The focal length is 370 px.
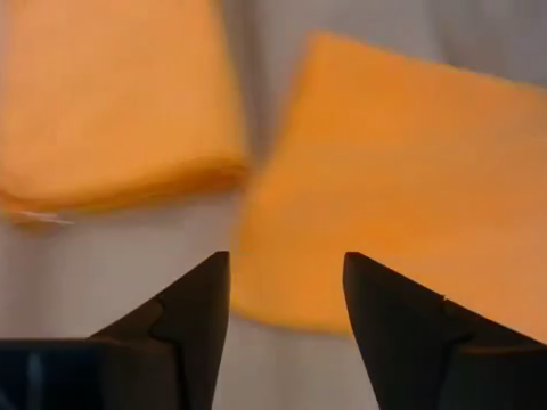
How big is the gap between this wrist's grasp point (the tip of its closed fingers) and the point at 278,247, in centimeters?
9.6

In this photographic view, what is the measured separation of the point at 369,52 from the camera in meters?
0.263

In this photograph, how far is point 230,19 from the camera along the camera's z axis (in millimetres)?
270

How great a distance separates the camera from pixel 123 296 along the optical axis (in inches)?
7.48

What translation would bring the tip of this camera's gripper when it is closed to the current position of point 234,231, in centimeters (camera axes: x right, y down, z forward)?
(-2.9, -0.5, 9.8)

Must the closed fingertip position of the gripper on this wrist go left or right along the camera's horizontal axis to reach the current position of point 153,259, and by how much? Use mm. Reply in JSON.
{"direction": "left", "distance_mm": 72}

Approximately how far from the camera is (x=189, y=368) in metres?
0.065

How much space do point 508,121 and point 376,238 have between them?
0.131 metres

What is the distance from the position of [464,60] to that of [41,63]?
0.289 m

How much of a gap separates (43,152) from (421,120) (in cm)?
23.2

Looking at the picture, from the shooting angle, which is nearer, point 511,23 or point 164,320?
point 164,320

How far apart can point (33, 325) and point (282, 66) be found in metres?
0.216

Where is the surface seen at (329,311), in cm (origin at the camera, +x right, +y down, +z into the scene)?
(3.0, 5.6, 19.5)

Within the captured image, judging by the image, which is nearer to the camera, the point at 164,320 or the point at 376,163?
the point at 164,320

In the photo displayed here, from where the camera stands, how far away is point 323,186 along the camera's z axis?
8.75 inches

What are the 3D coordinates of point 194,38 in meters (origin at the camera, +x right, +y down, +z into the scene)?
(-0.052, -0.110, 0.241)

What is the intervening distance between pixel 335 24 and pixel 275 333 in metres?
0.223

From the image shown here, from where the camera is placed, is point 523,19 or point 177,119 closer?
point 177,119

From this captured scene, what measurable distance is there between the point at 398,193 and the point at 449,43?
0.445ft

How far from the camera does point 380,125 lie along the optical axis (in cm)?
24.1

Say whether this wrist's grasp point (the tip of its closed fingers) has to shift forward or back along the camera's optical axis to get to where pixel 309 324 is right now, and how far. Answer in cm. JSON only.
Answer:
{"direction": "forward", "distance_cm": 8.2}

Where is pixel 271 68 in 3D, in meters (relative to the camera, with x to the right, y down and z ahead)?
(-0.001, -0.094, 0.255)

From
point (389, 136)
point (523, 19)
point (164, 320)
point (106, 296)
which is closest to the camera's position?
point (164, 320)

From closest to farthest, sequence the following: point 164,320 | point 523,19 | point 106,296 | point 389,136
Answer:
point 164,320, point 106,296, point 389,136, point 523,19

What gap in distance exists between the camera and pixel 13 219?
0.197 meters

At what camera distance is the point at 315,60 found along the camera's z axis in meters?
0.257

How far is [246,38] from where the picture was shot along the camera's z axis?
0.264 m
